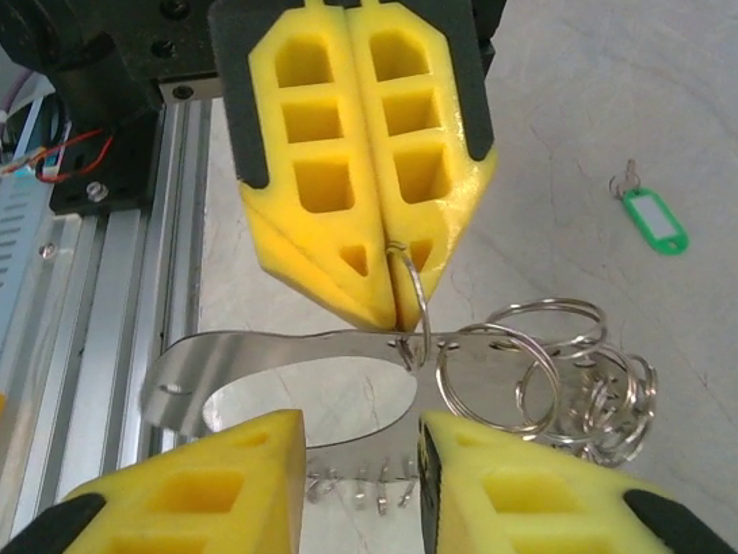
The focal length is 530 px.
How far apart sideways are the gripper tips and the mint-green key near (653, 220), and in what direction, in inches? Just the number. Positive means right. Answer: 7
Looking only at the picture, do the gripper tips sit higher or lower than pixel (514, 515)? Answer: higher
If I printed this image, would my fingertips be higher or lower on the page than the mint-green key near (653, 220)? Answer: lower
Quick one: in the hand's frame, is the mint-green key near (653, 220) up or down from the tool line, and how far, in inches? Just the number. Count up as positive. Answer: -2
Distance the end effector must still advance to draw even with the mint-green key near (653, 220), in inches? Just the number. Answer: 9
